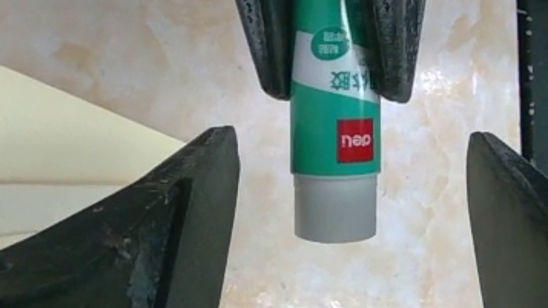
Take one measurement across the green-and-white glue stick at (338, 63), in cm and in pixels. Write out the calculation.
True span ≈ 1.5 cm
Edge pixels: (293, 63), (367, 63)
Span in pixels = 367 − 293 = 74 px
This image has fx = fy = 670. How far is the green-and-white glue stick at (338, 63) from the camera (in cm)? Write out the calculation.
Depth = focal length × true span ÷ span in pixels = 670 × 1.5 ÷ 74 = 13.6 cm
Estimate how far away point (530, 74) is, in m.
0.445
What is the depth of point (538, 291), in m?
0.087
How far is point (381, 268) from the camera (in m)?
0.385
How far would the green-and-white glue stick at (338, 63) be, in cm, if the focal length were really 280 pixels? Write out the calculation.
Depth = focal length × true span ÷ span in pixels = 280 × 1.5 ÷ 74 = 5.7 cm
